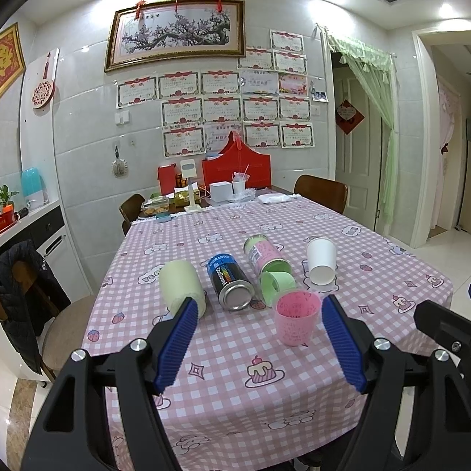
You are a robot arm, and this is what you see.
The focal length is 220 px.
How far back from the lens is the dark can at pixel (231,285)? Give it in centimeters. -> 35.8 centimeters
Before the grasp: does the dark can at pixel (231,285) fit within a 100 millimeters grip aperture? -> yep
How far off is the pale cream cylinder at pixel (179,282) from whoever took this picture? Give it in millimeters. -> 353 millimeters
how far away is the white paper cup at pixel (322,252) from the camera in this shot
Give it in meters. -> 0.445 meters
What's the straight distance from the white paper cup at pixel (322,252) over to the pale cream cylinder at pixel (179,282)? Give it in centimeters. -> 28.2 centimeters
